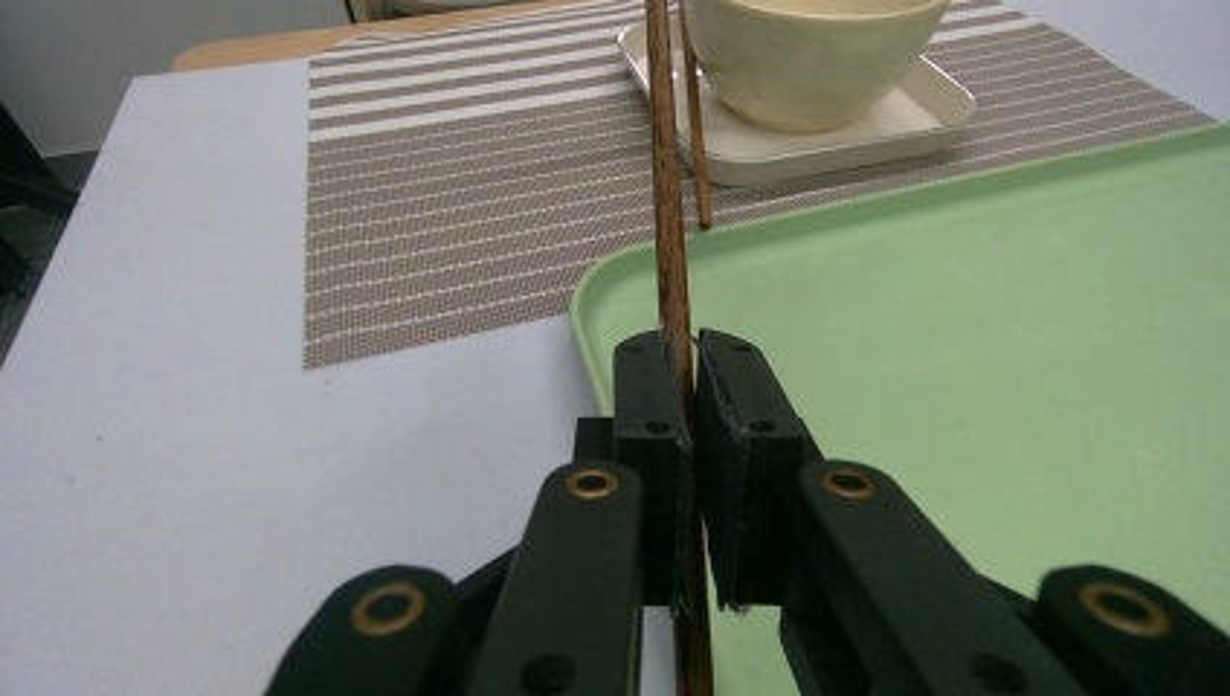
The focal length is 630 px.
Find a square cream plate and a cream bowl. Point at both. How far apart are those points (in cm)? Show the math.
Square cream plate: pixel (912, 123), depth ≈ 31.4 cm
Cream bowl: pixel (805, 59), depth ≈ 25.8 cm
Difference in the image plane ≈ 7.1 cm
Depth difference = 31.4 - 25.8 = 5.6 cm
Total distance = √(difference in the image plane² + depth difference²) = √(7.1² + 5.6²) = 9.0 cm
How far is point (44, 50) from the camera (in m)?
1.130
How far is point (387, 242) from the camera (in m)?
0.261
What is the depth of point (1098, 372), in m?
0.211
